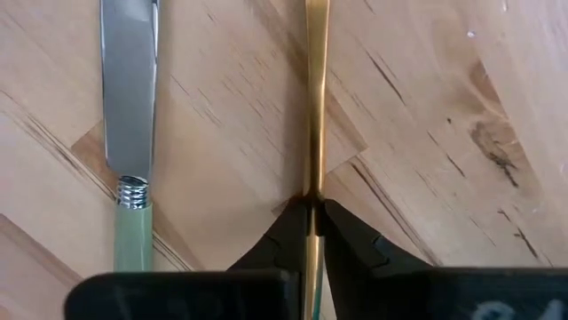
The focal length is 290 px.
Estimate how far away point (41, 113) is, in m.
0.087
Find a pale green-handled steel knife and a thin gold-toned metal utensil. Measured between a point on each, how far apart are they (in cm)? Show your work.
Pale green-handled steel knife: pixel (129, 16), depth ~ 7.8 cm
Thin gold-toned metal utensil: pixel (316, 181), depth ~ 9.6 cm
Offset in the image plane ~ 7.1 cm
Depth offset = 9.6 - 7.8 = 1.8 cm
Distance = sqrt(offset in the image plane**2 + depth offset**2) = sqrt(7.1**2 + 1.8**2) = 7.3 cm
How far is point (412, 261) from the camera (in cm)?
6.1
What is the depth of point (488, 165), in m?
0.096
